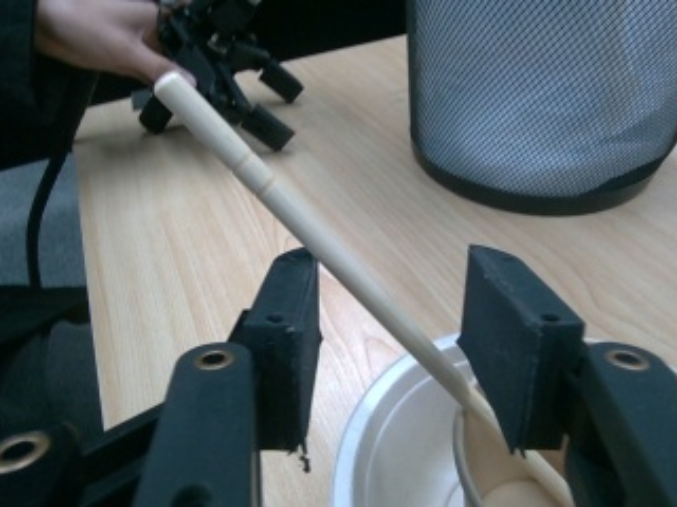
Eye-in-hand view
**Question:** Estimate the distance between the camera and the round white bowl at <388, 444>. It may not be in the frame, in which case answer "n/a".
**Answer:** 16.3 centimeters.

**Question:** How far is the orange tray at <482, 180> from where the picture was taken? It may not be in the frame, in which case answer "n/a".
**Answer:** n/a

**Question:** Along the viewing direction, how far away is the surface at <155, 102>?
**Answer:** 41.6 centimeters.

